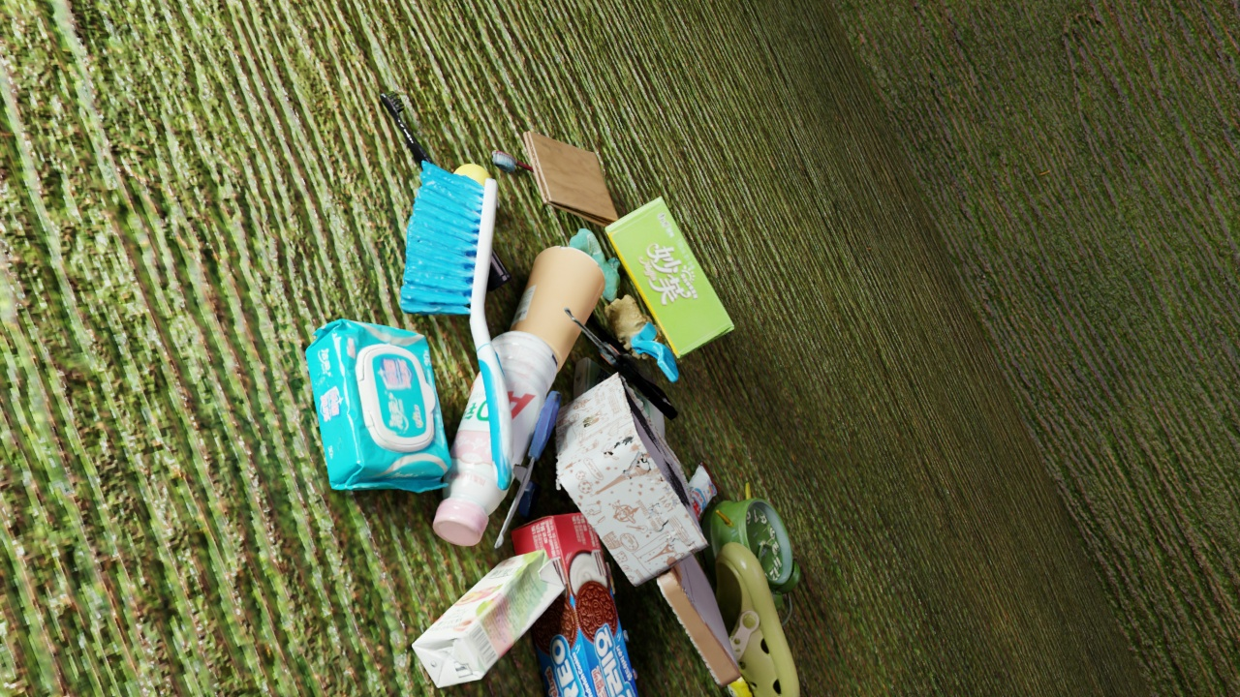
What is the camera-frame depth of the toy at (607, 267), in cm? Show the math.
Edges: (575, 233), (616, 297)
True span parallel to the image plane ~ 8.7 cm
Apparent span = sqrt((616 - 575)**2 + (297 - 233)**2) = 76 px
Focal length ~ 890 px
Distance = focal length * true span / apparent span = 890 * 8.7 / 76 = 101.9 cm
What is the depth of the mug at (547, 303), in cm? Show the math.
Edges: (554, 246), (559, 369)
True span parallel to the image plane ~ 12.2 cm
Apparent span = sqrt((559 - 554)**2 + (369 - 246)**2) = 123 px
Distance = focal length * true span / apparent span = 890 * 12.2 / 123 = 88.3 cm
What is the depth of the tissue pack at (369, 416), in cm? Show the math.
Edges: (374, 323), (374, 489)
True span parallel to the image plane ~ 12.7 cm
Apparent span = 489 - 323 = 166 px
Distance = focal length * true span / apparent span = 890 * 12.7 / 166 = 68.1 cm
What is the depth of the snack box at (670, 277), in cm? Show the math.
Edges: (631, 211), (705, 343)
True span parallel to the image plane ~ 17.0 cm
Apparent span = sqrt((705 - 631)**2 + (343 - 211)**2) = 151 px
Distance = focal length * true span / apparent span = 890 * 17.0 / 151 = 100.2 cm
